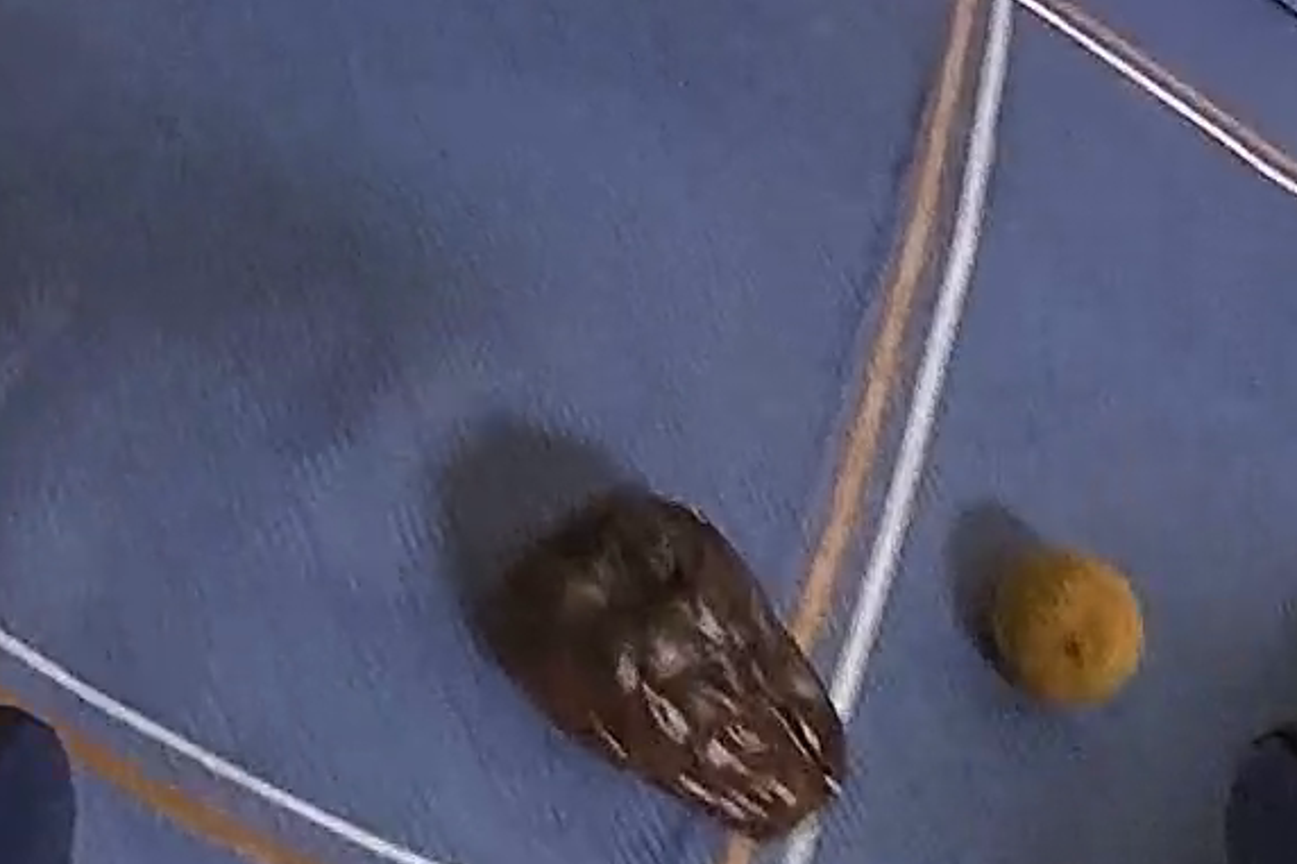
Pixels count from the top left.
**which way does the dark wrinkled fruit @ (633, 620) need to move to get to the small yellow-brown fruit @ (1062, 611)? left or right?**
right

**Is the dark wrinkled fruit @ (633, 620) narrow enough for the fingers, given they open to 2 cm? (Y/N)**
N.

